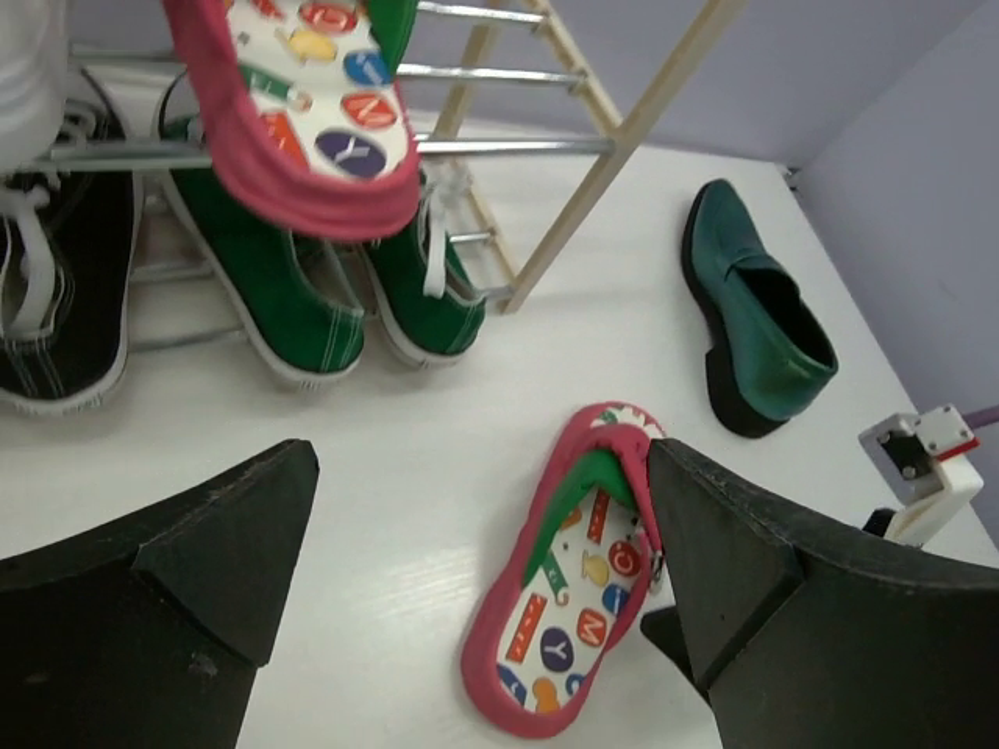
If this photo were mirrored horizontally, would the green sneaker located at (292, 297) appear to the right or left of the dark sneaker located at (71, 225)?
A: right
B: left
B

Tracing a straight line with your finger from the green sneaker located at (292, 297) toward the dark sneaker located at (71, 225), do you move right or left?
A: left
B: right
A

